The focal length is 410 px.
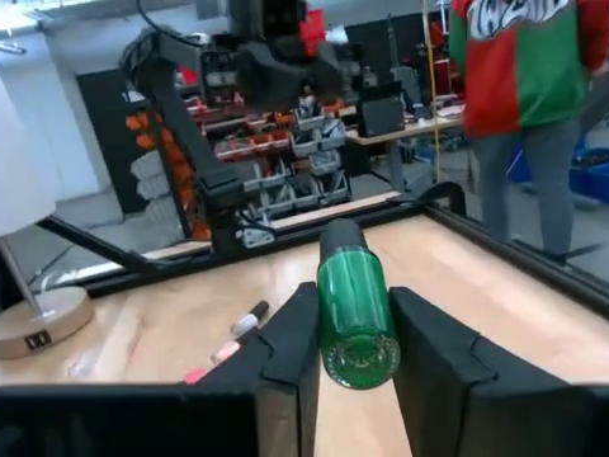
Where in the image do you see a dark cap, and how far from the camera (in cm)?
[343, 235], 12.4 cm

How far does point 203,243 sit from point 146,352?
336mm

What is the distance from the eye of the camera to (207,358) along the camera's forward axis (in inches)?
18.50

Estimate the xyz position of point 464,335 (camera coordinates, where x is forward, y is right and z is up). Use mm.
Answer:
(74, 29, -20)

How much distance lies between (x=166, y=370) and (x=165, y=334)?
0.082 m

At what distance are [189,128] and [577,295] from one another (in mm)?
607

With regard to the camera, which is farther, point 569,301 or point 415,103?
point 415,103

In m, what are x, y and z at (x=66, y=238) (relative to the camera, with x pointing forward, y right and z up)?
(0.666, -0.386, -0.016)

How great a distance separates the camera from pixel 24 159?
1.760 feet

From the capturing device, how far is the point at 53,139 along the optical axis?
450.5 centimetres

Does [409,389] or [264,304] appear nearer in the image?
[409,389]

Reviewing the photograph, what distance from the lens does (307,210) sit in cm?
244.0

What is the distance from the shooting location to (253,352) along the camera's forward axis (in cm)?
6.7

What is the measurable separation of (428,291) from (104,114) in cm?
427.7

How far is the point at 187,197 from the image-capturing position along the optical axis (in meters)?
2.604

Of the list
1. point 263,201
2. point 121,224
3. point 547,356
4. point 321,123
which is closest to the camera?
point 547,356

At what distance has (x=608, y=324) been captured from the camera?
384 millimetres

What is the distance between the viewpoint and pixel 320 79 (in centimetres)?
41.9
